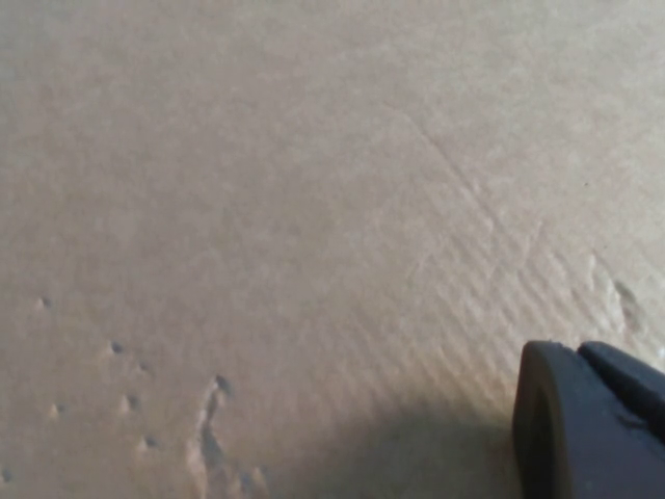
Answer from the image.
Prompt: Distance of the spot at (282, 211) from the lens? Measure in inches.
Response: Looks like 5.6 in.

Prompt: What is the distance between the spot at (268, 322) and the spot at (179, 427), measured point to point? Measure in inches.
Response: About 1.0 in.

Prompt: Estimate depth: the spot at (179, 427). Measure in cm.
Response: Somewhere near 11.6 cm.

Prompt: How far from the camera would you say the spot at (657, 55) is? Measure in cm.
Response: It's about 18.9 cm away.

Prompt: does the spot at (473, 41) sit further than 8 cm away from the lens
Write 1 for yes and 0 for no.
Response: 1

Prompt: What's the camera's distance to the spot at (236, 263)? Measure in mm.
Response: Around 135 mm.

